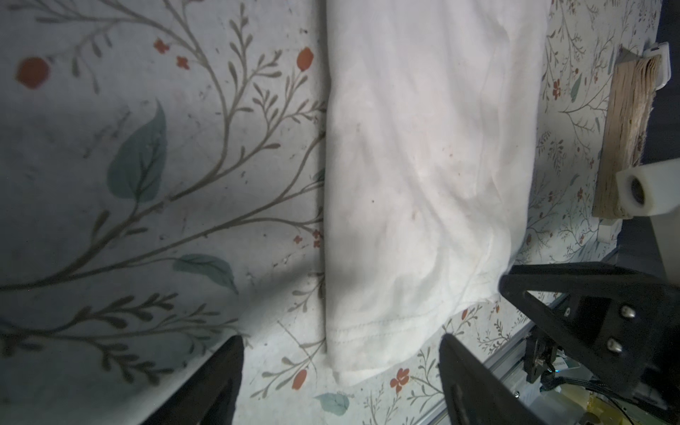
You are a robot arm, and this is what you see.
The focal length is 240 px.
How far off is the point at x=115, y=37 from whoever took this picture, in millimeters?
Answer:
approx. 73 mm
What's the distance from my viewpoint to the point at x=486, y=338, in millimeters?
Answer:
approx. 239 mm
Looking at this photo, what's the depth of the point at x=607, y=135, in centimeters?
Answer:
approx. 32.8 cm
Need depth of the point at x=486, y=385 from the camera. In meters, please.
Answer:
approx. 0.068 m
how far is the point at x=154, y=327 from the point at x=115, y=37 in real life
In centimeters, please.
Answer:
approx. 9.2 cm
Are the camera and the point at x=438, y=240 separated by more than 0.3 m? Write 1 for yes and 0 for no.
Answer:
0
